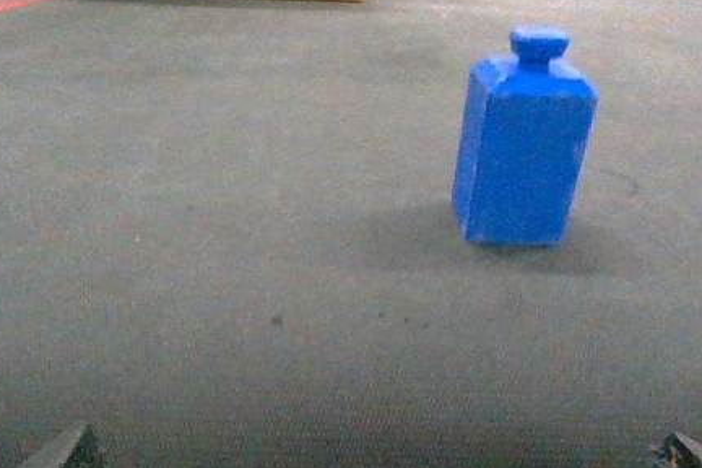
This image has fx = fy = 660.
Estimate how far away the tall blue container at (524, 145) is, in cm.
27.5
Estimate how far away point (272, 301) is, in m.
0.256
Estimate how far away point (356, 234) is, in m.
0.307
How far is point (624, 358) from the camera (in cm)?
23.4
